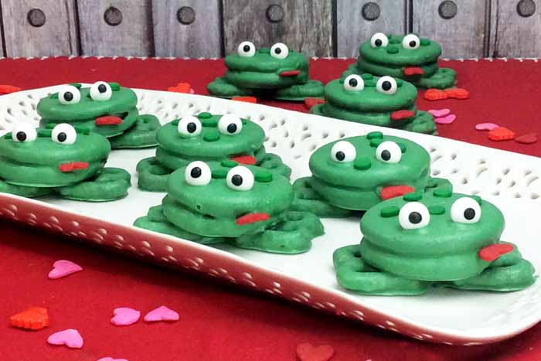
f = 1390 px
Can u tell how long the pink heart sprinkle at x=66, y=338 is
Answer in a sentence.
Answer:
Physically, the pink heart sprinkle at x=66, y=338 is about 12 mm in length.
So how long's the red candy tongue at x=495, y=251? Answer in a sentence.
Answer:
Along its longest axis, the red candy tongue at x=495, y=251 measures 12 mm.
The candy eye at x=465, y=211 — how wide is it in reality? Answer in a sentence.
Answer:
The width of the candy eye at x=465, y=211 is 10 mm.
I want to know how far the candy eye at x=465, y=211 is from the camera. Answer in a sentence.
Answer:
The candy eye at x=465, y=211 sits 496 mm from the camera.
